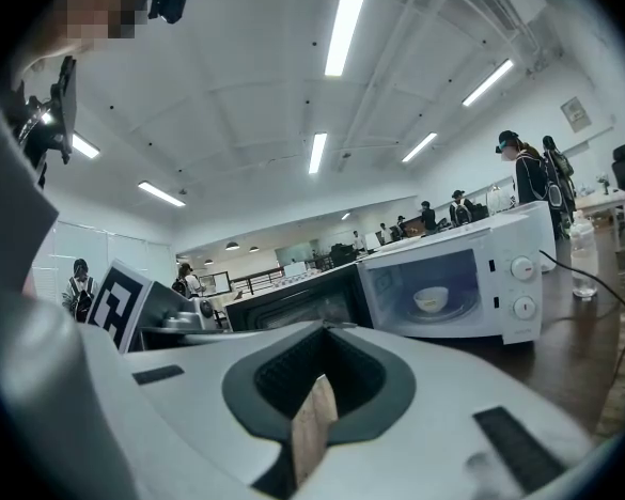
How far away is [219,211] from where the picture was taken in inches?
156.23

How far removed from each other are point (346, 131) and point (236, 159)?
2588mm

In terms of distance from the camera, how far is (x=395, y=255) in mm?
359

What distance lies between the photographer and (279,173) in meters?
3.993

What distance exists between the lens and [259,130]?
102.90 inches

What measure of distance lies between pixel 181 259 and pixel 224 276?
2624mm

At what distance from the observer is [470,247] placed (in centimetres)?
22.9

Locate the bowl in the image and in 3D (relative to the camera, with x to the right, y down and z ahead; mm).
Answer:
(432, 299), at (300, 131, 340)

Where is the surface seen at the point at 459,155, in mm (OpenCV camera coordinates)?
(3596, -2281, 2633)

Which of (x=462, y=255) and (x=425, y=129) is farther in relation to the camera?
(x=425, y=129)

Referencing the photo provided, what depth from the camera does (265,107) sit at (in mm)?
2138

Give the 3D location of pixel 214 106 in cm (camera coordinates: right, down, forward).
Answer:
(-164.8, -227.8, 182.1)

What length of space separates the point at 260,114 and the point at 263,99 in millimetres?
320

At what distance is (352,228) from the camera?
15.758 feet

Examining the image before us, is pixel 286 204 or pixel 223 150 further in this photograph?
pixel 286 204

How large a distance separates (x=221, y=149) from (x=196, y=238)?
2481 millimetres

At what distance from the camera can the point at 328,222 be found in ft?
15.601

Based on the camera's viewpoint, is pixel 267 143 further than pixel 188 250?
No
